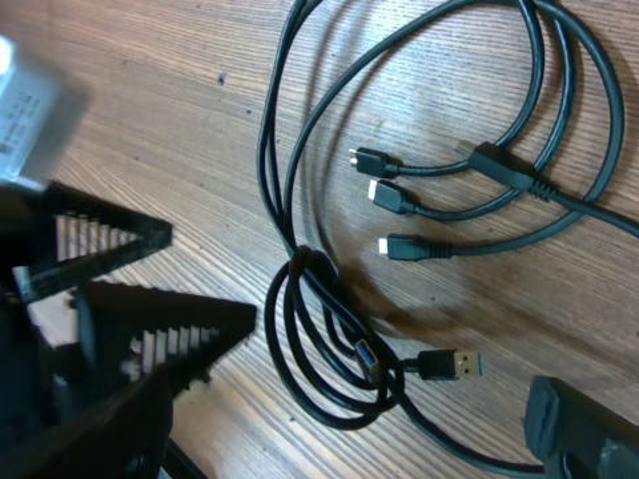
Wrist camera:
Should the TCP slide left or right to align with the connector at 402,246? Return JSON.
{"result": "right"}
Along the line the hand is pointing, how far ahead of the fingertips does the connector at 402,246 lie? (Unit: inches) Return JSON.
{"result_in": 6.1}
